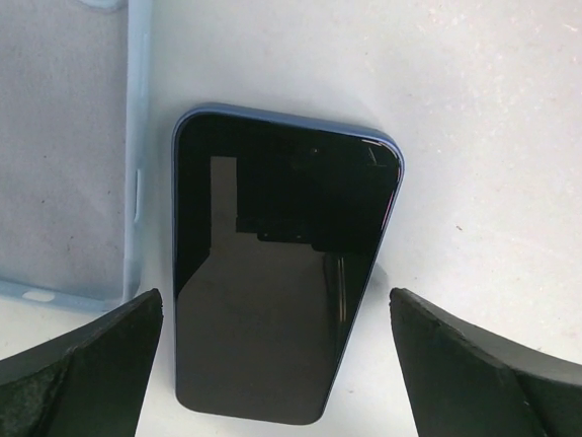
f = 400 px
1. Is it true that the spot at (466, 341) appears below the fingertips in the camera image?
yes
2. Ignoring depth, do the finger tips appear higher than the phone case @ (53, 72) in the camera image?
no
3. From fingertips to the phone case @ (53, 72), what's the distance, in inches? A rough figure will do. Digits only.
4
